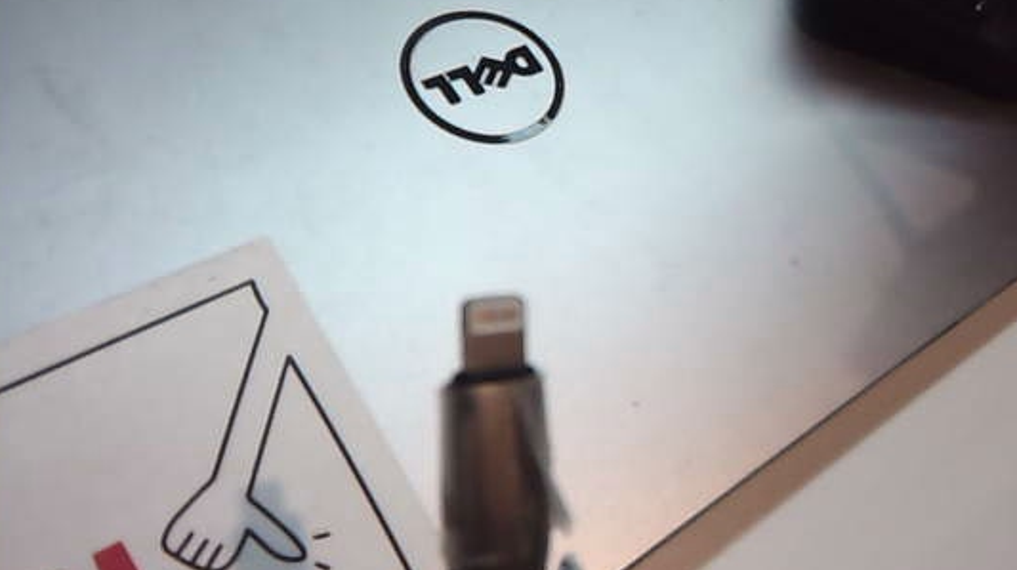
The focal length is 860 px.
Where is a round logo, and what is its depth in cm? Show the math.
Location: (481, 75)
Endpoints: (403, 78), (561, 78)
Span in the image = 561 - 403 = 158 px
True span: about 3.9 cm
Distance = focal length * true span / span in the image = 860 * 3.9 / 158 = 21.2 cm
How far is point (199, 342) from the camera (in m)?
0.166
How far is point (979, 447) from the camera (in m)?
0.226
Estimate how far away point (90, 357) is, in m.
0.159
